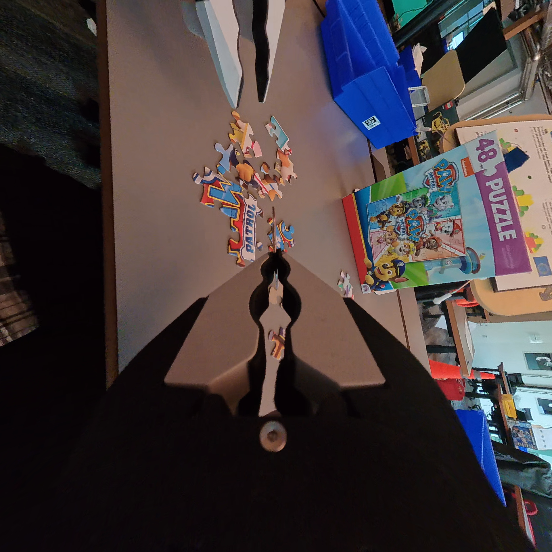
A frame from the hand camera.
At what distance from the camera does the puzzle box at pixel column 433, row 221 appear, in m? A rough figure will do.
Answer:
Looks like 0.34 metres.
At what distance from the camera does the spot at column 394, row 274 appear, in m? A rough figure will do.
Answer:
Looks like 0.38 metres.
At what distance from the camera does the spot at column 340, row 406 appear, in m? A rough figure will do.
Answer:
Looks like 0.06 metres.
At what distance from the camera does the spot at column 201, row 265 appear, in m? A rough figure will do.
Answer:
Looks like 0.19 metres.
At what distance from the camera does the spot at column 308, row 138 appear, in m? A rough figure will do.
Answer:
Looks like 0.37 metres.
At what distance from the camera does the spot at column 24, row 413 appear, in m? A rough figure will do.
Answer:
Looks like 0.17 metres.
